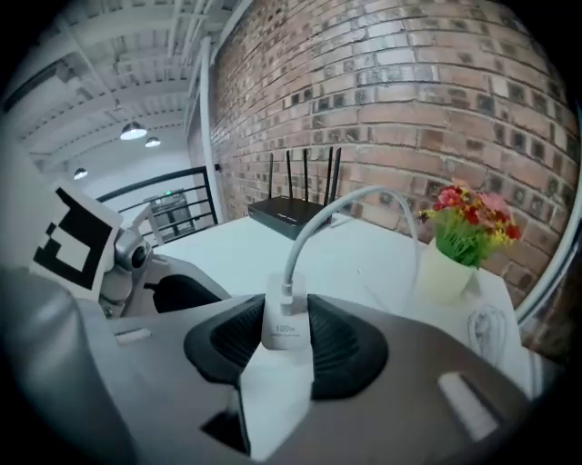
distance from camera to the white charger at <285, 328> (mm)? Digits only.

90

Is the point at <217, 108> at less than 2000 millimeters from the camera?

Yes.

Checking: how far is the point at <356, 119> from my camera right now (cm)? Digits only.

32.2

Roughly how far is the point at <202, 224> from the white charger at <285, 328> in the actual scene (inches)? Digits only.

94.1

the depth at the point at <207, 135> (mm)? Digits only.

1071

